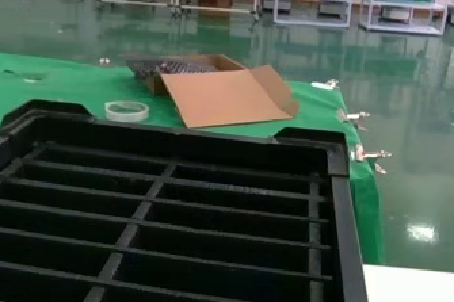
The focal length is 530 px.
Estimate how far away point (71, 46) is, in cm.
463.8
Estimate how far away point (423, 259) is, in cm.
204.1
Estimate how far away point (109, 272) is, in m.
0.361
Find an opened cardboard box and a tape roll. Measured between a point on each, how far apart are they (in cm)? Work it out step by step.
Opened cardboard box: at (221, 95), depth: about 109.4 cm
Tape roll: at (126, 111), depth: about 108.4 cm
Difference across the image: about 19.6 cm
Depth difference = 109.4 - 108.4 = 1.0 cm
Straight-line distance = sqrt(difference across the image^2 + depth difference^2) = sqrt(19.6^2 + 1.0^2) = 19.6 cm
